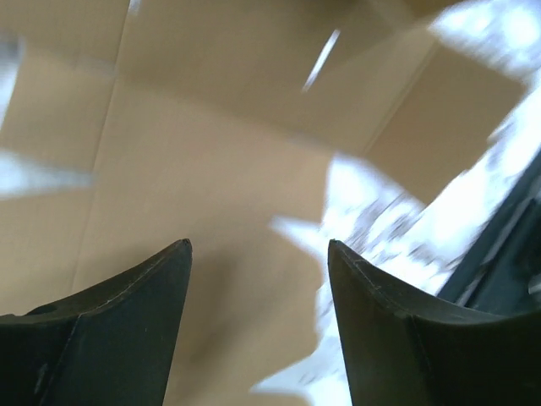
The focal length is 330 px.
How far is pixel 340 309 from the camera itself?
0.413 ft

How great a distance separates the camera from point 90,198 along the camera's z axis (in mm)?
175

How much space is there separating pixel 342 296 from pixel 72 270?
0.134 metres

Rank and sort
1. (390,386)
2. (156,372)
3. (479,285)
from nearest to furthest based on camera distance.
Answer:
(390,386), (156,372), (479,285)

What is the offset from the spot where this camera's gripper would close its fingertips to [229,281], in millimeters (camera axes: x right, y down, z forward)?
(-19, 25, 49)

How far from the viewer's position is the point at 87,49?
0.187m

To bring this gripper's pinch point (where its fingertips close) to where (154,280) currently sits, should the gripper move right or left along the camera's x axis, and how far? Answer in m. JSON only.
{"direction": "left", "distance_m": 0.031}

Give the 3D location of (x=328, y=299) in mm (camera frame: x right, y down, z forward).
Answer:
(38, 62, 223)

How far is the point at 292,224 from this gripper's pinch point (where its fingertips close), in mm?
78

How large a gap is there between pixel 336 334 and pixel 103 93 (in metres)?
0.208

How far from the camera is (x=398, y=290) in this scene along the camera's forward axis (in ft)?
0.290

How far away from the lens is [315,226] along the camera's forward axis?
0.231 m

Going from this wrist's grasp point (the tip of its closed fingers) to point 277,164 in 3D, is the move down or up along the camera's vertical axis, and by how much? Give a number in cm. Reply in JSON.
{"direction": "up", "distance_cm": 4.8}

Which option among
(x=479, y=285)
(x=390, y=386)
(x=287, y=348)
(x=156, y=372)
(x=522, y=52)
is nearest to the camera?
(x=390, y=386)

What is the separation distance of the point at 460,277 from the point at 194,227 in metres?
0.231

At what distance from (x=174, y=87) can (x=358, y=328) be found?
0.567 feet

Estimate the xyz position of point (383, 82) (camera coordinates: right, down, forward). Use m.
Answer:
(0.076, -0.086, 0.226)

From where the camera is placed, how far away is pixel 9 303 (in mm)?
152

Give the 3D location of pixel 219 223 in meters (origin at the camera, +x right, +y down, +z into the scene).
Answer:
(-0.033, 0.010, 0.202)

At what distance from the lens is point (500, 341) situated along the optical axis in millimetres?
42

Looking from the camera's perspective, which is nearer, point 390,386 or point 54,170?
point 390,386

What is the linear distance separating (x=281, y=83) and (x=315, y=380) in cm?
19.0

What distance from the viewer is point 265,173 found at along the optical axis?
0.223 metres

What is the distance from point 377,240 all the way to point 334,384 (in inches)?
4.14

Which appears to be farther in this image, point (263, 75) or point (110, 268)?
point (263, 75)

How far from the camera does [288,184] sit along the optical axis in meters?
0.229
